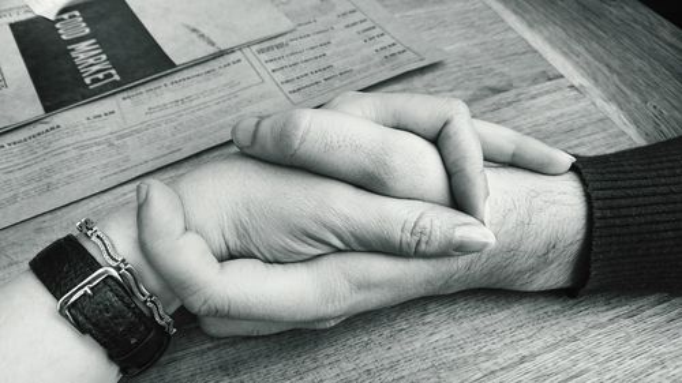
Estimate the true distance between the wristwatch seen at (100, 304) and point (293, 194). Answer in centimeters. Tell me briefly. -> About 8 centimeters apart.
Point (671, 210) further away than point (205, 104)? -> No
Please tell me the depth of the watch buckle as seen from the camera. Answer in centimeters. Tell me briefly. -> Depth: 29 centimeters.
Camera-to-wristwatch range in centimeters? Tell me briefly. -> 29 centimeters from the camera.
